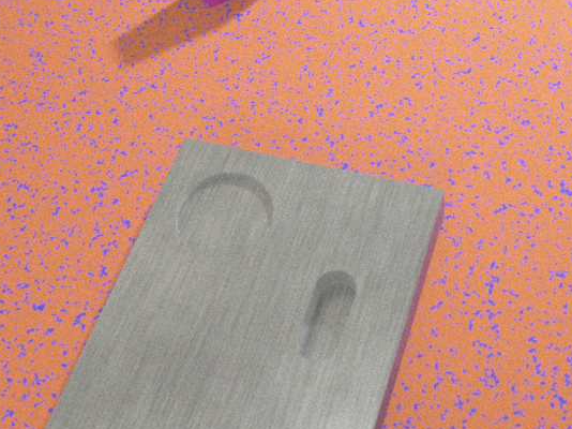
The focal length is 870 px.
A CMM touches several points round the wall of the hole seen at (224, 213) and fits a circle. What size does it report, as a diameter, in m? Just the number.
0.046
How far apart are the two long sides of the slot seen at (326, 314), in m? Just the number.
0.018
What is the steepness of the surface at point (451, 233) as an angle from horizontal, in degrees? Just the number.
0
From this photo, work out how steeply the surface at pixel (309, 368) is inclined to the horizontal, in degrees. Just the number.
0
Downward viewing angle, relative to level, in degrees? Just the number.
57
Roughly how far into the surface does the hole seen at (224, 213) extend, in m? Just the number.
0.004
